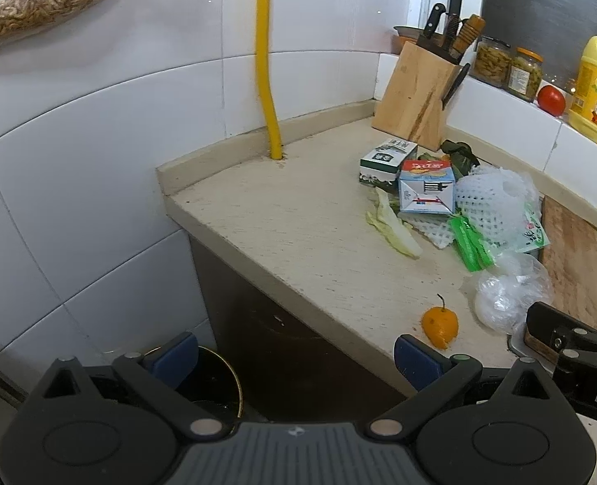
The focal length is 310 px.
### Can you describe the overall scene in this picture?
A pale kitchen counter runs along a corner with white tiled walls and a yellow pipe. Small boxes, plastic bags, vegetable scraps and an orange fruit or vegetable lie on it, with a knife block and jars behind. A black gripper fills the bottom of the view, and a dark bin with a gold-coloured rim stands below the counter.

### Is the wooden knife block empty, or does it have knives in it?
It has knives in it

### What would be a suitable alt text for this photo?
A robot gripper reaches toward a cluttered kitchen counter in a white-tiled corner.

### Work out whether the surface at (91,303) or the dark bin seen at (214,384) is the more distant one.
The dark bin seen at (214,384).

